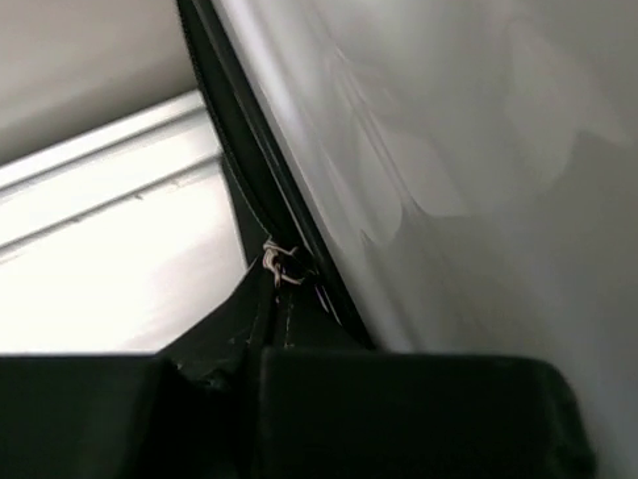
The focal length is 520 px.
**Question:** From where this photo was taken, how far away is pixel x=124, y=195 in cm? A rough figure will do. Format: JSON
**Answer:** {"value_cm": 25}

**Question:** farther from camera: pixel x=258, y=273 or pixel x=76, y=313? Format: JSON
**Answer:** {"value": "pixel x=76, y=313"}

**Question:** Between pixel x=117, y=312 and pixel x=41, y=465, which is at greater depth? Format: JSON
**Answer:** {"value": "pixel x=117, y=312"}

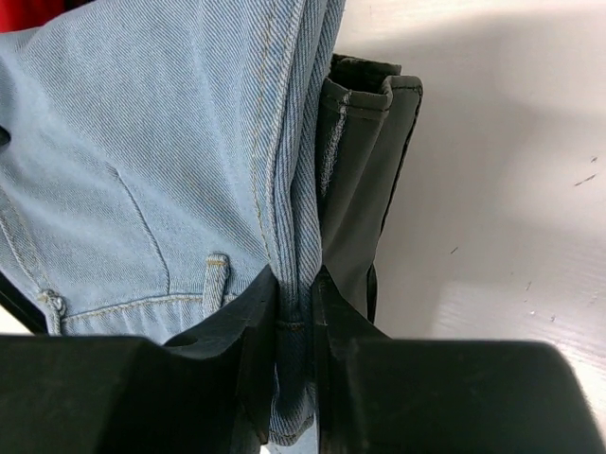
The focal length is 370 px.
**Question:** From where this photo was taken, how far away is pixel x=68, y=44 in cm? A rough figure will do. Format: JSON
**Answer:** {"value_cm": 17}

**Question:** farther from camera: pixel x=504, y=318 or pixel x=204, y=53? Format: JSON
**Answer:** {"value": "pixel x=504, y=318"}

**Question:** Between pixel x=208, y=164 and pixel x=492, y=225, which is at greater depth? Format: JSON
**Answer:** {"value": "pixel x=492, y=225"}

